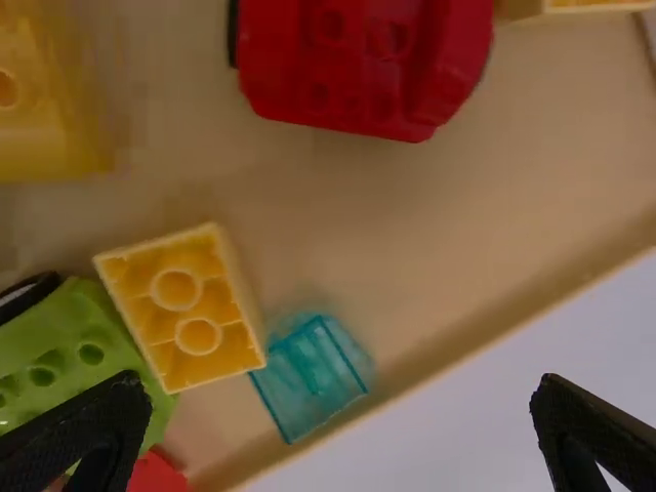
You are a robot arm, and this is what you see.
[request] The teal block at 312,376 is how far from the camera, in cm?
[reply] 13.3 centimeters.
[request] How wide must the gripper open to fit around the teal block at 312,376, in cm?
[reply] Roughly 3.7 centimeters.
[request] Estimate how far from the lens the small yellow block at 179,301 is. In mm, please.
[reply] The depth is 112 millimeters.
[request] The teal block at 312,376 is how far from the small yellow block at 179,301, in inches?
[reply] Around 2.0 inches, point to point.
